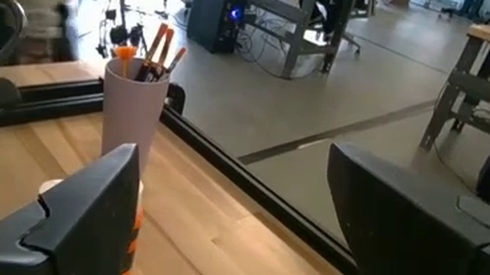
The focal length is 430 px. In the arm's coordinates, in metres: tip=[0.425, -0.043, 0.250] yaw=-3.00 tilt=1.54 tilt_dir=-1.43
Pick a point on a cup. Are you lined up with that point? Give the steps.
Cup: pixel (133, 103)
Going straight down, the gripper lands: below the picture
Error right in the picture ≈ -0.067 m
Error up in the picture ≈ 0.349 m
Picture right, in the arm's axes = (cos(yaw), sin(yaw)) = (cos(-3.00), sin(-3.00)) = (-0.990, -0.141)
Picture up, in the arm's axes = (-sin(yaw), cos(yaw)) = (0.141, -0.990)
Move = error right * picture right + error up * picture up = -0.067 * (-0.990, -0.141) + 0.349 * (0.141, -0.990) = (0.116, -0.336) m
New position = tip + move = (0.425, -0.043) + (0.116, -0.336) = (0.541, -0.379) m
Distance to move = sqrt(0.116^2 + (-0.336)^2) = 0.355 m
Lined up (within 0.02 m)? 0.355 >= 0.02, so no
